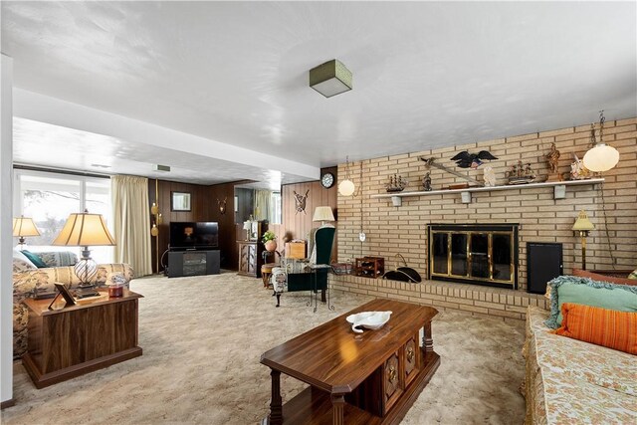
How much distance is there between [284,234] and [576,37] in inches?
214

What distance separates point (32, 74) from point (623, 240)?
5.61 meters

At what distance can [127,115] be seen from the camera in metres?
2.83

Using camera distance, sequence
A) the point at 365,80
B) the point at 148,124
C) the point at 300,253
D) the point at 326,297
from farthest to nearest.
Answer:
the point at 300,253 > the point at 326,297 > the point at 148,124 > the point at 365,80

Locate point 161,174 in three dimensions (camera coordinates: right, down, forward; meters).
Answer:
(-3.33, -0.80, 5.92)

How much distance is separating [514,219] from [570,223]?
550 millimetres

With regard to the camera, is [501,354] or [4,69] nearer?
[4,69]

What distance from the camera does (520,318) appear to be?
3303 mm

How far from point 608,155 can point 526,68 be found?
1.46 m

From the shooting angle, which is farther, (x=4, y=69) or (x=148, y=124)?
(x=148, y=124)

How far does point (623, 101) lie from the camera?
100 inches

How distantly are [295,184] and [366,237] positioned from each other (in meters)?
2.11

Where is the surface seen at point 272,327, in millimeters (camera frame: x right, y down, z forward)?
(-514, 1283, 3096)

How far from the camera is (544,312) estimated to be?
220 centimetres

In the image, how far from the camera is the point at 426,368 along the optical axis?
2104 millimetres

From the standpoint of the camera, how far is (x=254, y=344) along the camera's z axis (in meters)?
2.68

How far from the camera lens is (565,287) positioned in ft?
6.46

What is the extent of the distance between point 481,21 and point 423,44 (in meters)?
0.31

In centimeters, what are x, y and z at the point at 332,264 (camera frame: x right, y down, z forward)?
(24, 88, 472)

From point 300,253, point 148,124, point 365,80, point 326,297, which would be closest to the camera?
point 365,80

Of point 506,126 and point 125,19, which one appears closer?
point 125,19

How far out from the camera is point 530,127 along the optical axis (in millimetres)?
3275

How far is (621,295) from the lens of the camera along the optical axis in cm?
176
